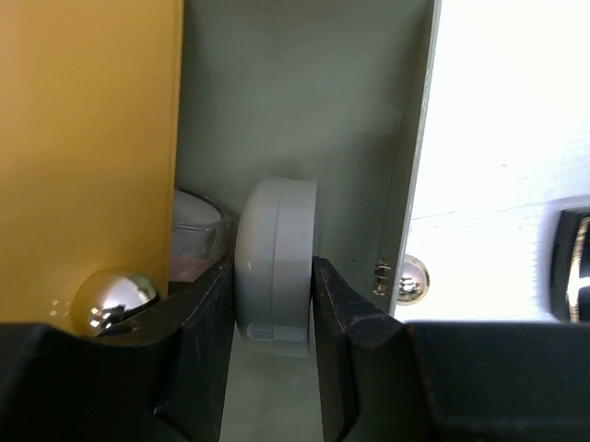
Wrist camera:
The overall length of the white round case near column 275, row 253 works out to 2.7 inches.
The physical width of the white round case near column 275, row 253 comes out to 1.1 inches.
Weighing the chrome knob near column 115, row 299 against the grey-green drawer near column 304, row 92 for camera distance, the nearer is the chrome knob.
